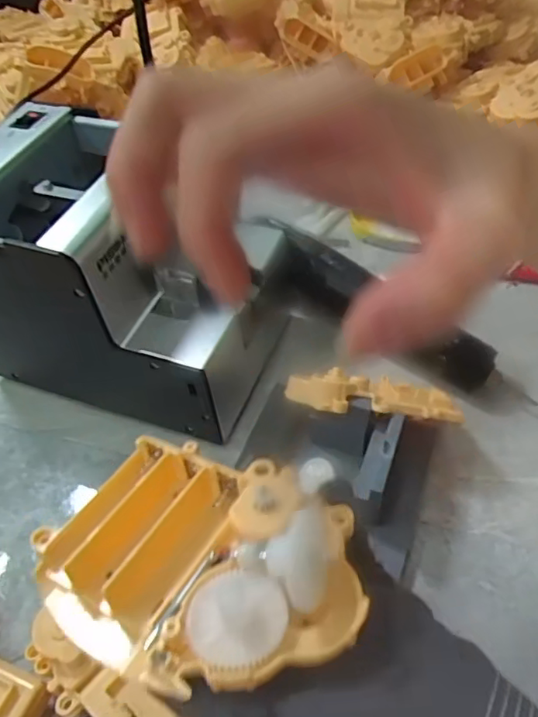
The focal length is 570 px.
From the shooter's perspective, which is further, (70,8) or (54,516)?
(70,8)

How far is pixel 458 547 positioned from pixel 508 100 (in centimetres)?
35.1

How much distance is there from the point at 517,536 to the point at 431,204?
239mm

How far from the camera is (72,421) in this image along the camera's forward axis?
1.262 ft

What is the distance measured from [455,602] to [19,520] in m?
0.254

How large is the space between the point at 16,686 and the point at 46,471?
5.32 inches

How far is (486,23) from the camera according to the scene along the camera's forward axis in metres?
0.554

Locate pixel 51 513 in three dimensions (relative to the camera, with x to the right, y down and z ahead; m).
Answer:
(-0.133, 0.095, 0.345)

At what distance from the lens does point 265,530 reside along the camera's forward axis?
17.1 centimetres

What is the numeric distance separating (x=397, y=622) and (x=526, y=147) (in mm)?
156

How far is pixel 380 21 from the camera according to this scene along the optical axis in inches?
21.08

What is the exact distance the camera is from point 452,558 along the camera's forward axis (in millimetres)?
308

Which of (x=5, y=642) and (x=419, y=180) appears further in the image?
(x=5, y=642)

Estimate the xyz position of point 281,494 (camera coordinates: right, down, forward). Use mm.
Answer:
(4, 43, 180)

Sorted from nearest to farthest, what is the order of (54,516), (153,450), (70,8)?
1. (153,450)
2. (54,516)
3. (70,8)

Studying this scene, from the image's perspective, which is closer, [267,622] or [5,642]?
[267,622]

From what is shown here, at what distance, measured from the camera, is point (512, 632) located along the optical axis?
0.279 meters

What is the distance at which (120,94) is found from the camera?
52.2 cm

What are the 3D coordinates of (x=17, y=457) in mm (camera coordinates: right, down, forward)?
(-166, 66, 373)

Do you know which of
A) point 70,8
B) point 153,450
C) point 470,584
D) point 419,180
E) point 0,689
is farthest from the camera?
point 70,8

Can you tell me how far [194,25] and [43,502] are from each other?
1.761 feet

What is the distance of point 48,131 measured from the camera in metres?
0.346

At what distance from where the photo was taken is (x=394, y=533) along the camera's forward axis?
12.05 inches
